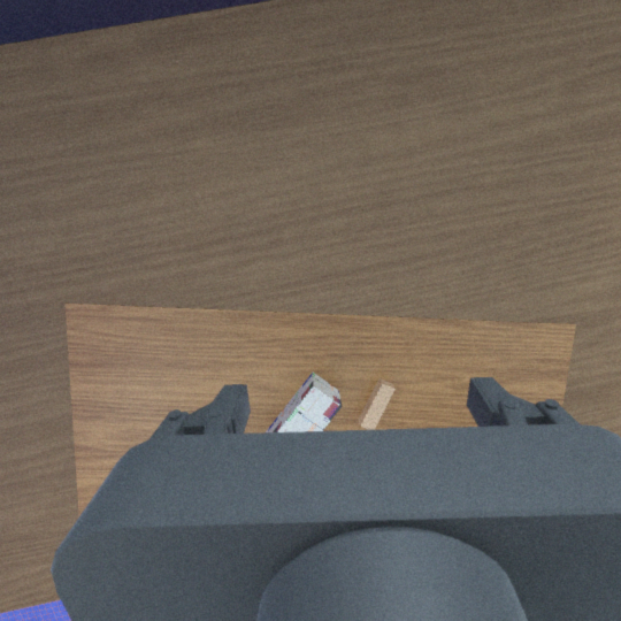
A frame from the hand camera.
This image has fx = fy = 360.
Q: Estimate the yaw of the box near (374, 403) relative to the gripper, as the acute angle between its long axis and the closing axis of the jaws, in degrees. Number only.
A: 63
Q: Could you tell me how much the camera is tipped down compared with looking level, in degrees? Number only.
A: 80
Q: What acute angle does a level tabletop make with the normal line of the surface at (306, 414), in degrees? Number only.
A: 90
